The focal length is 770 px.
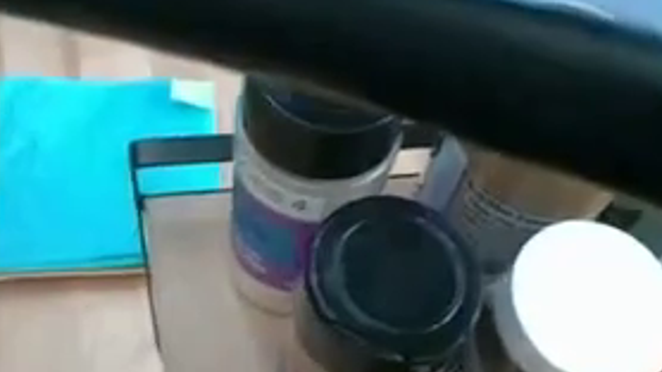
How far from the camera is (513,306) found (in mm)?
179

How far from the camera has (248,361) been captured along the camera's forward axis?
0.272 metres

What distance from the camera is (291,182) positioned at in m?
0.212

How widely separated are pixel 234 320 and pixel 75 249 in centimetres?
18.3

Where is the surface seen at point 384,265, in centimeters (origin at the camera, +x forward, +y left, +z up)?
(18.2, -1.3, -1.9)

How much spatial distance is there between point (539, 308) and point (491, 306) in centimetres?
1.4

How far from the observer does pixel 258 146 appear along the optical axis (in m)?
0.211

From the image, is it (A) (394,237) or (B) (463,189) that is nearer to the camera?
(A) (394,237)

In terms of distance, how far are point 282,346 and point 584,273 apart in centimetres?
12.7

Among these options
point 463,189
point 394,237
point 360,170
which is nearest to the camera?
point 394,237

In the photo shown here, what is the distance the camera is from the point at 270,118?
201 millimetres

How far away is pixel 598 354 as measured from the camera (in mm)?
174

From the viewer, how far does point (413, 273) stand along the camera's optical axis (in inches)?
7.18

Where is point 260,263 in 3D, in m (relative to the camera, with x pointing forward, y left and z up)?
(0.257, 0.023, -0.026)

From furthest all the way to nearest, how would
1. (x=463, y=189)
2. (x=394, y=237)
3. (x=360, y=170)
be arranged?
(x=463, y=189) → (x=360, y=170) → (x=394, y=237)

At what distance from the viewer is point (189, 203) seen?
0.979 feet

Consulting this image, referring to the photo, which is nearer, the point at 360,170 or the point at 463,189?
the point at 360,170

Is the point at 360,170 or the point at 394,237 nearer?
the point at 394,237

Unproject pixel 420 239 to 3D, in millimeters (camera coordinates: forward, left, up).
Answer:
(187, -22, -13)

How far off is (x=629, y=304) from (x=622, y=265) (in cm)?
1.0

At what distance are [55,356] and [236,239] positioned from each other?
0.656 ft

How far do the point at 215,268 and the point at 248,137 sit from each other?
0.092 m

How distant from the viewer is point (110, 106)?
484 millimetres
